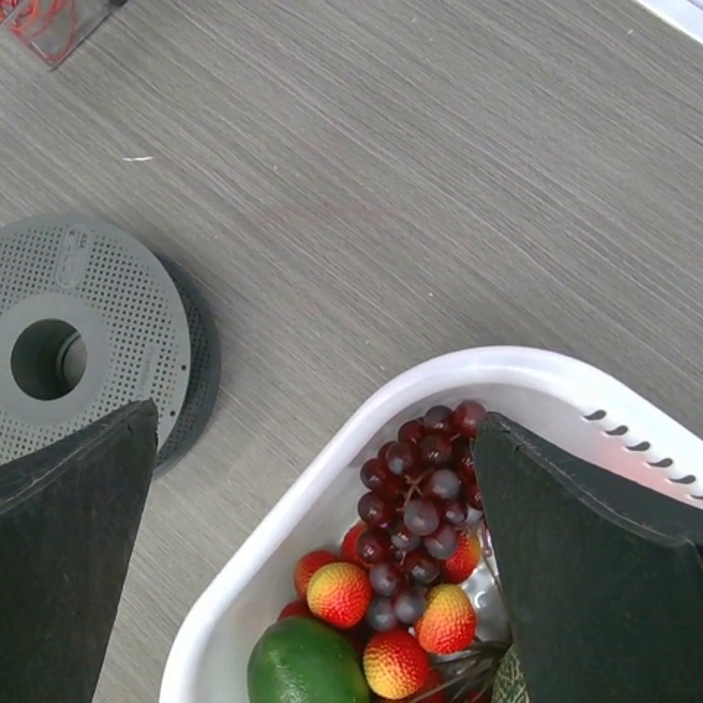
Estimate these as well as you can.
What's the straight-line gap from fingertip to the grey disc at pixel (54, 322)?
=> Roughly 30.5 cm
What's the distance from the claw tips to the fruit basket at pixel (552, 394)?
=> Roughly 16.0 cm
